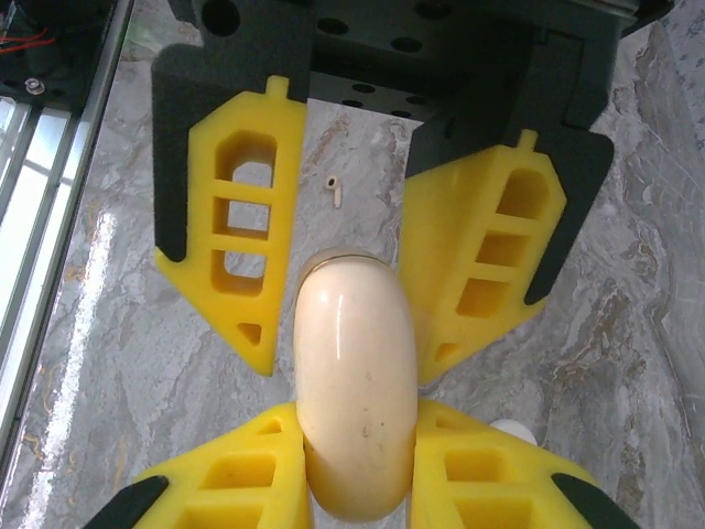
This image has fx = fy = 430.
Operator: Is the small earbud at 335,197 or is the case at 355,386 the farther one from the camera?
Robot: the small earbud
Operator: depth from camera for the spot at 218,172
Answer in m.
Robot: About 0.082 metres.
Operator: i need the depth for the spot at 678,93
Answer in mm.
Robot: I'd estimate 603 millimetres.
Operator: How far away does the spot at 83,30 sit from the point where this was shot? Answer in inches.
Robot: It's 15.2 inches away.
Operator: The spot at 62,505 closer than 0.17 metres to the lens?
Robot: Nope
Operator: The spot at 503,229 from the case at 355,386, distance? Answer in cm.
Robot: Somewhere around 4.4 centimetres.
